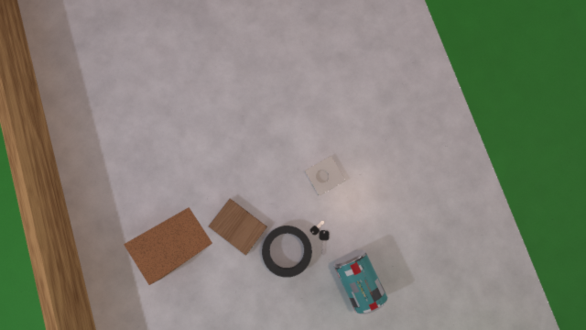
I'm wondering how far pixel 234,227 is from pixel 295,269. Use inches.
6

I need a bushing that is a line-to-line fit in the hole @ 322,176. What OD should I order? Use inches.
1

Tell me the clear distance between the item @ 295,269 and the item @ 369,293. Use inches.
2

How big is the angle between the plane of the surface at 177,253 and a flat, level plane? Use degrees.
28

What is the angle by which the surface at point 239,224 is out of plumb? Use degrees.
90

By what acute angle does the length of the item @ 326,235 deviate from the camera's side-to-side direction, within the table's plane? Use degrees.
86

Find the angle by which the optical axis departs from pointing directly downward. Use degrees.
8

